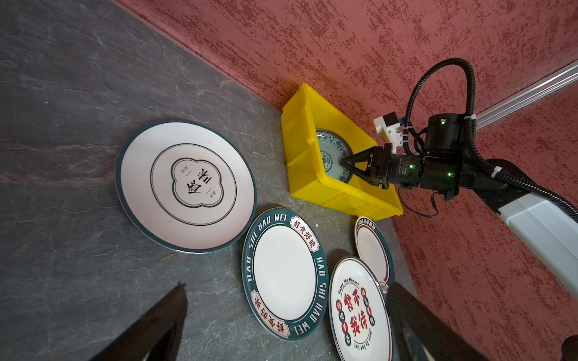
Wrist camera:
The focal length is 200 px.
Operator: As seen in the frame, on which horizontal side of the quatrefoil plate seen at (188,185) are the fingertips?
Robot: Right
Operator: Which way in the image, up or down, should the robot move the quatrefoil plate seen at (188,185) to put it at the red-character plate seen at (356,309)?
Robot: Down
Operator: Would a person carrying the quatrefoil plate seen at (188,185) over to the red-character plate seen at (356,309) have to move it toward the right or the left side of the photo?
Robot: Right
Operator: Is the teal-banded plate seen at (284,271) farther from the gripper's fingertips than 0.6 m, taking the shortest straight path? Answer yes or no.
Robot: No
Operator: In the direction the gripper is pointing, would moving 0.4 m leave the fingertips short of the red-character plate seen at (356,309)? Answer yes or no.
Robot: No
